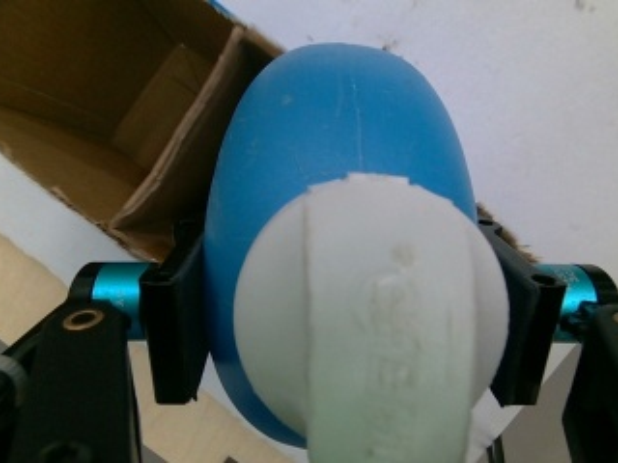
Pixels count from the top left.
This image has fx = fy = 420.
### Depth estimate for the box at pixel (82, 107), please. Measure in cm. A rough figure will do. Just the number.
27

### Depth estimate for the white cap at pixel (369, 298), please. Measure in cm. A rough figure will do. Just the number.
5

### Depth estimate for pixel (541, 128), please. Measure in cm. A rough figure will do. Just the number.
32

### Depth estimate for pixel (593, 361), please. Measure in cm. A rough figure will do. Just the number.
7

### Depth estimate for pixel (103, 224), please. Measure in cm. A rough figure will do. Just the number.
17

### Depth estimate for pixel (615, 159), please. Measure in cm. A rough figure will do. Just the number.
32

